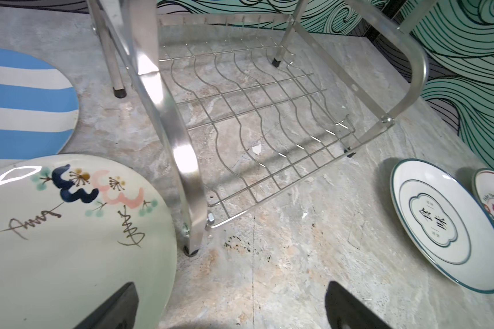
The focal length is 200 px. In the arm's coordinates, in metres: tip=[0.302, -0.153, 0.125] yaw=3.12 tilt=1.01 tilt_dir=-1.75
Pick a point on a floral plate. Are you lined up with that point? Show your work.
Floral plate: pixel (48, 240)
Spot straight below the gripper: (201, 295)
Error right in the image ≈ -0.143 m
Error up in the image ≈ 0.041 m
Image right, in the arm's axes = (cos(yaw), sin(yaw)) = (cos(3.12), sin(3.12)) = (-1.000, 0.022)
Image up, in the arm's axes = (-sin(yaw), cos(yaw)) = (-0.022, -1.000)
Move = error right × image right + error up × image up = -0.143 × (-1.000, 0.022) + 0.041 × (-0.022, -1.000) = (0.142, -0.044) m
Goal = tip + move = (0.302, -0.153) + (0.142, -0.044) = (0.444, -0.197) m
Distance to move = √(0.142² + (-0.044)²) = 0.149 m
Lined up (within 0.02 m)? 0.149 ≥ 0.02, so no
